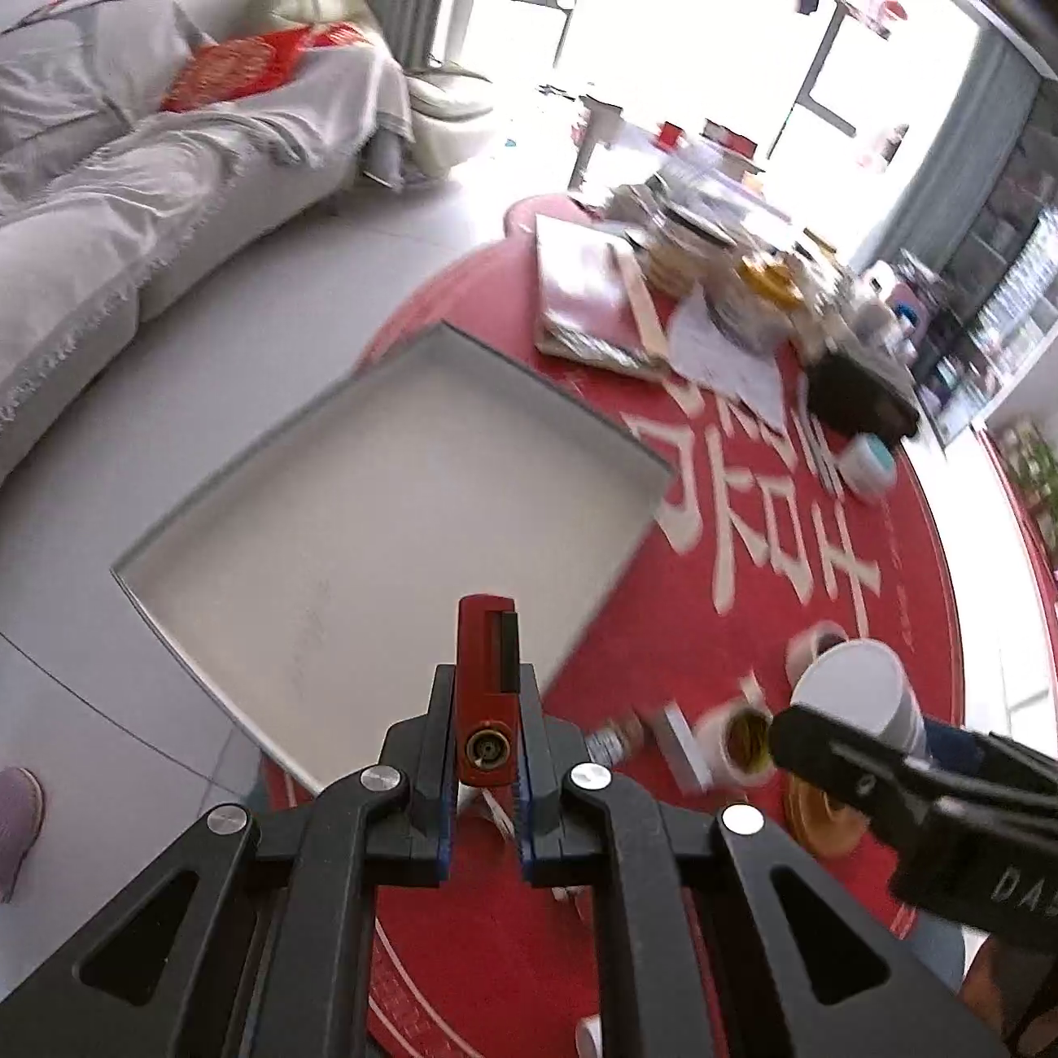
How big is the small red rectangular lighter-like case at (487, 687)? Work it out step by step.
Actual size: about 3.4 cm
Opposite edges: (486, 595), (489, 790)
Size in the image = sqrt((489 - 486)^2 + (790 - 595)^2) = 195 px
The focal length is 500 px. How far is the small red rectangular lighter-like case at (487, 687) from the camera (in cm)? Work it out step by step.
Depth = focal length * actual size / size in the image = 500 * 3.4 / 195 = 8.7 cm
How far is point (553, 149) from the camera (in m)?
2.32
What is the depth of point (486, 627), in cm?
8.4
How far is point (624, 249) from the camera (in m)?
0.53
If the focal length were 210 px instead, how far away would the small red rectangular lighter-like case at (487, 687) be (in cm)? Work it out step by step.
Depth = focal length * actual size / size in the image = 210 * 3.4 / 195 = 3.7 cm
